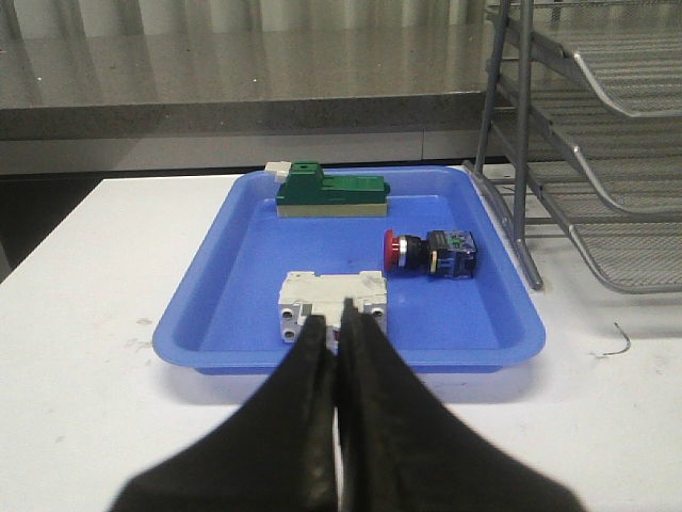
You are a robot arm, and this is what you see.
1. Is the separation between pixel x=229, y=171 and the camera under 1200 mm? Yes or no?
yes
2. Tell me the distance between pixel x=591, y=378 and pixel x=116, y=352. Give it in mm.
329
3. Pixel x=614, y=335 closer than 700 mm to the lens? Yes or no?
yes
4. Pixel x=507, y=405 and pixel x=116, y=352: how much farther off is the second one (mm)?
57
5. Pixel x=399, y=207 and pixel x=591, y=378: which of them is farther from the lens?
pixel x=399, y=207
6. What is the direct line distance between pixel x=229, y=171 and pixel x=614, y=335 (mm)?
487
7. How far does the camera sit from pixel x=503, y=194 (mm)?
595
